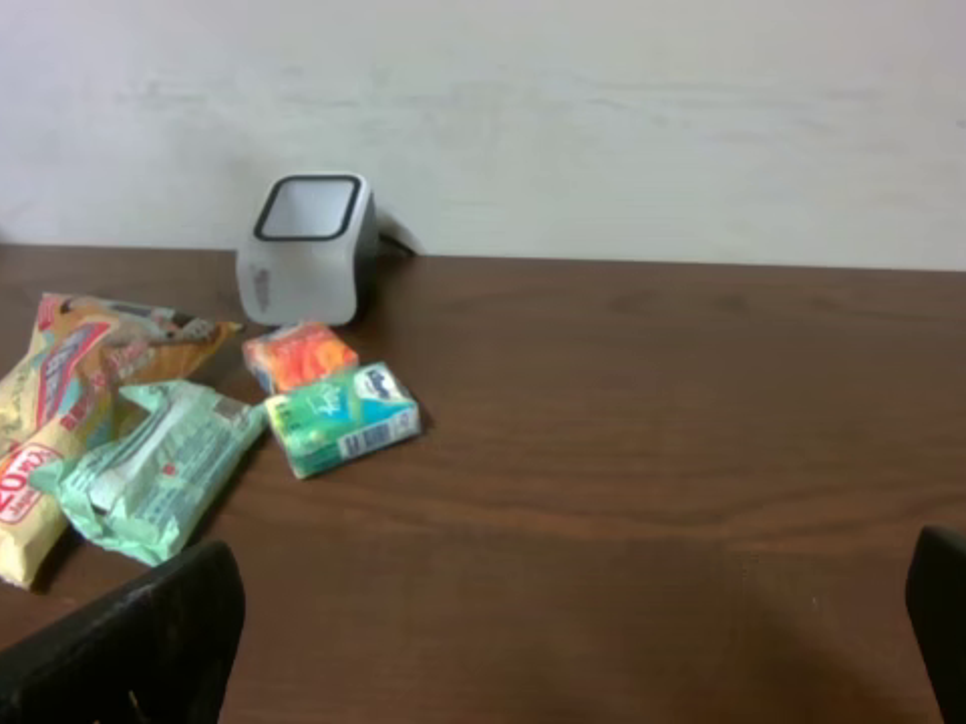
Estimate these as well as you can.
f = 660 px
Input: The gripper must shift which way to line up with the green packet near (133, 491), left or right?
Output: Left
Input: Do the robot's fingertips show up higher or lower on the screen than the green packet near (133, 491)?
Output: Lower
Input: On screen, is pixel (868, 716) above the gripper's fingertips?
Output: No
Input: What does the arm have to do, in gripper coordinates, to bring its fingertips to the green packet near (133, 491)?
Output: 20.0 cm to the left / 10.9 cm down / 17.4 cm forward
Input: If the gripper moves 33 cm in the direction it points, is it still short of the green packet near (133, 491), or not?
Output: No
